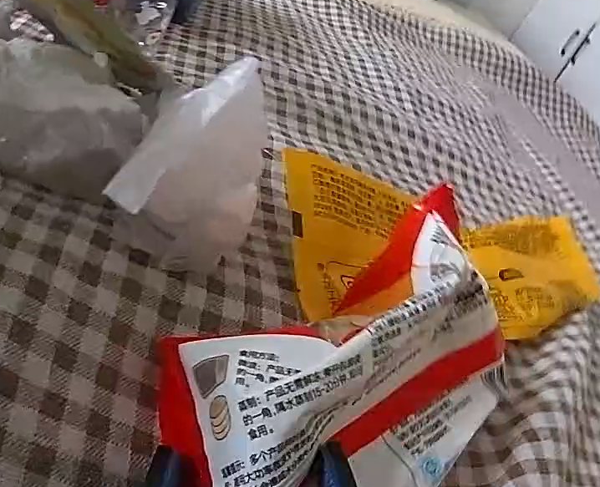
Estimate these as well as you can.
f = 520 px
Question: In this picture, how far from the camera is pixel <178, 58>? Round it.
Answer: 32 cm.

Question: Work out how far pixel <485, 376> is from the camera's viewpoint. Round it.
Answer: 15 cm.

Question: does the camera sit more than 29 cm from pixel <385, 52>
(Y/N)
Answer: Y.

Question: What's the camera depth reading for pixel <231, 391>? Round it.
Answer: 10 cm.

